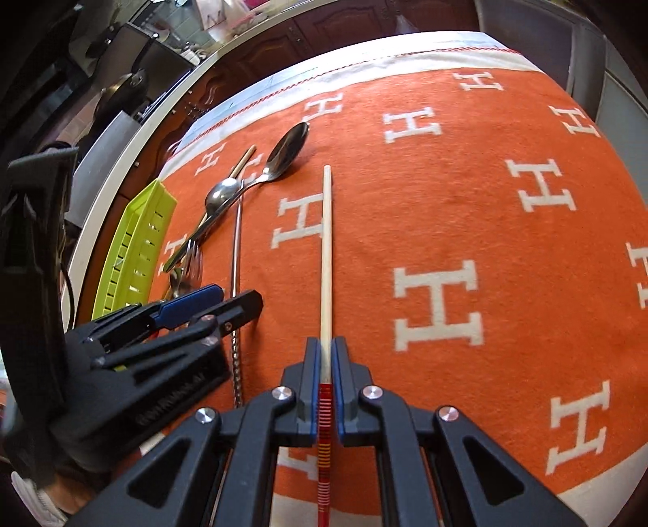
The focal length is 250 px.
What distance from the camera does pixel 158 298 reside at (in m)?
0.231

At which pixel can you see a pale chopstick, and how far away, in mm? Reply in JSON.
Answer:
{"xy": [326, 259], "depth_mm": 148}

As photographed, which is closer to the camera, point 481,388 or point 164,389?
point 164,389

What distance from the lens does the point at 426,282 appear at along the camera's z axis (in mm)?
123

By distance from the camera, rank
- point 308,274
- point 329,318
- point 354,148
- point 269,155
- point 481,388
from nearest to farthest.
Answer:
point 481,388 < point 329,318 < point 308,274 < point 354,148 < point 269,155

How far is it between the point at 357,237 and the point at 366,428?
0.110 meters

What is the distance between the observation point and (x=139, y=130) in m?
0.406

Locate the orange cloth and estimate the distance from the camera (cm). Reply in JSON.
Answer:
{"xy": [465, 194], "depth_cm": 12.9}

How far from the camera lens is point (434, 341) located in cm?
11.2

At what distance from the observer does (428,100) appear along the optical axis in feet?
0.552

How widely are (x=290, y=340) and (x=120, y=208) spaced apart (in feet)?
1.770

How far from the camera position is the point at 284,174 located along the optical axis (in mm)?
202

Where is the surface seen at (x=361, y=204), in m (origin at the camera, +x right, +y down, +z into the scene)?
(0.024, -0.049, 0.157)

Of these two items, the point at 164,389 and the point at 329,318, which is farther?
the point at 329,318

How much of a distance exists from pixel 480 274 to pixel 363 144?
13.4cm

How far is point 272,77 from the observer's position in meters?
0.351

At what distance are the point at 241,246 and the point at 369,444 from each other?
0.558ft

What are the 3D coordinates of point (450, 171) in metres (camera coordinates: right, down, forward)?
(0.083, -0.071, 0.138)

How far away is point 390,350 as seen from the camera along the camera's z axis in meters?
0.120
